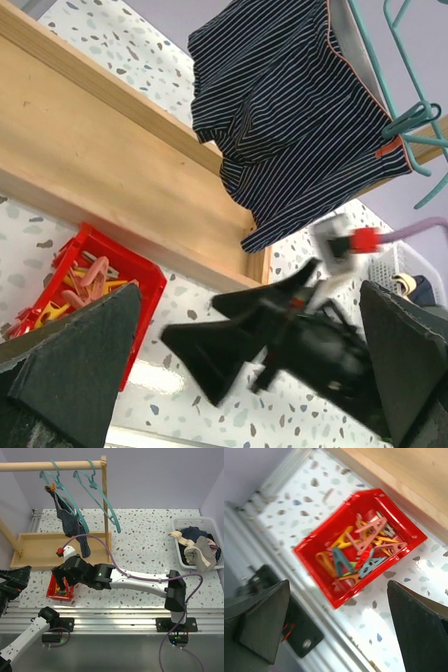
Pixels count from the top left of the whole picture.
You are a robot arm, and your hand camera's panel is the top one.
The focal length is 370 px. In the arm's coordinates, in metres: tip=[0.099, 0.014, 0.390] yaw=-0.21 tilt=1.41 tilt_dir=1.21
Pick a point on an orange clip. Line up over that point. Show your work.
Orange clip: at (390, 148)
Spot straight below the gripper: (14, 378)
Error right in the picture ~ 0.194 m
Error up in the picture ~ 0.201 m
Picture right, in the arm's axes = (cos(yaw), sin(yaw)) = (cos(-0.21), sin(-0.21)) = (0.978, -0.208)
Picture up, in the arm's axes = (-sin(yaw), cos(yaw)) = (0.208, 0.978)
Move = error right * picture right + error up * picture up = 0.194 * (0.978, -0.208) + 0.201 * (0.208, 0.978) = (0.232, 0.156) m
New position = tip + move = (0.099, 0.014) + (0.232, 0.156) = (0.331, 0.170) m
Length of the move = sqrt(0.232**2 + 0.156**2) = 0.280 m
Lined up to begin with (within 0.02 m)? 0.280 >= 0.02, so no
